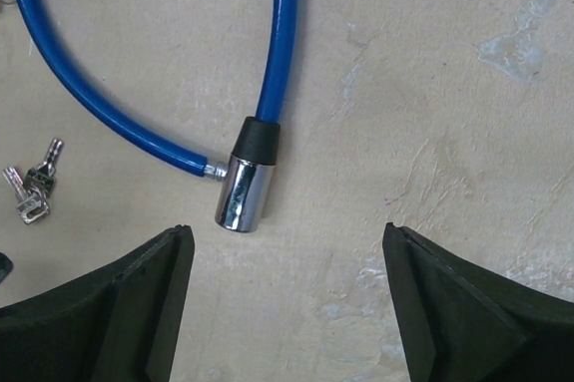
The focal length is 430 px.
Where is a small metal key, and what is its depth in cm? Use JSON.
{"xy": [32, 204], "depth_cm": 28.6}
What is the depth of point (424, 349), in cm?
10.7
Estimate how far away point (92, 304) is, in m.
0.078
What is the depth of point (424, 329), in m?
0.106
